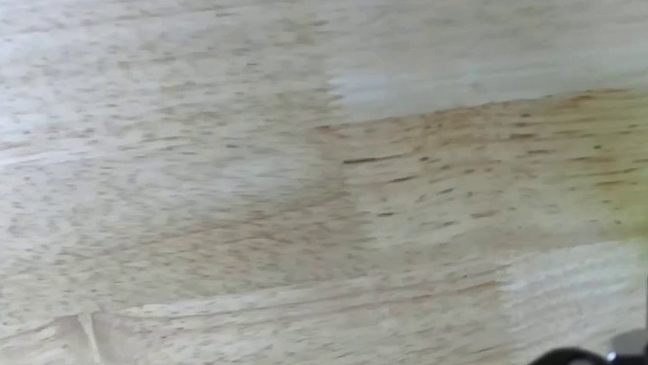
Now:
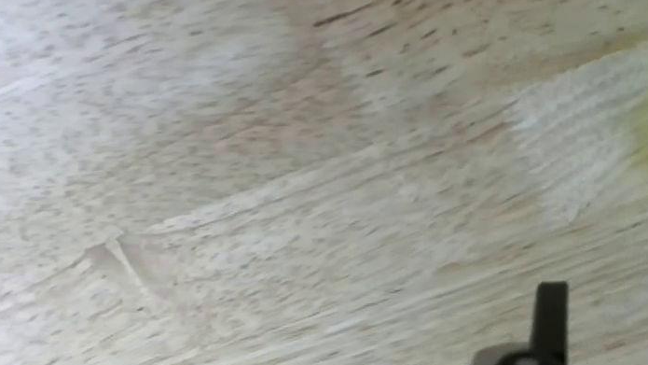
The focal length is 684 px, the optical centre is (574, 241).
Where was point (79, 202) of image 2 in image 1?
[66, 272]
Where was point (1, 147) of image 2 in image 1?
[8, 207]
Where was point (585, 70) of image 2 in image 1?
[579, 251]
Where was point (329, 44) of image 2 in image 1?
[352, 181]
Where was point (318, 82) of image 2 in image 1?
[332, 211]
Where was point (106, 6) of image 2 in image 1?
[156, 106]
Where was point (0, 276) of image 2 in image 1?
out of view
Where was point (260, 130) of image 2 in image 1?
[265, 242]
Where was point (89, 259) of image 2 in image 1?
[55, 327]
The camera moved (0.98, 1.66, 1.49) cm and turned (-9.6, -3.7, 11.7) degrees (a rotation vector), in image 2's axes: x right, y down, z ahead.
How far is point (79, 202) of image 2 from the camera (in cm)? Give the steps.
In image 1: (66, 272)
Lens distortion: small
With the camera's turn undone = (66, 272) rotated by (9.6, 3.7, -11.7) degrees = (138, 252)
Parallax in x = 138 - 79 = 59 px
Pixels from centre = 138 - 574 = -436 px
Depth = (focal length · move right - pixels from centre · move ahead) / parallax = (684 · 0.98 - (-436) · 1.49) / 59 = (670.32 - (-649.64)) / 59 = 1319.96 / 59 = 22.4 cm
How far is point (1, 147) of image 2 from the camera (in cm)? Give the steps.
In image 1: (8, 207)
Lens distortion: small
With the camera's turn undone = (8, 207) rotated by (9.6, 3.7, -11.7) degrees = (68, 203)
Parallax in x = 68 - 1 = 67 px
Pixels from centre = 68 - 574 = -506 px
Depth = (focal length · move right - pixels from centre · move ahead) / parallax = (684 · 0.98 - (-506) · 1.49) / 67 = (670.32 - (-753.94)) / 67 = 1424.26 / 67 = 21.3 cm
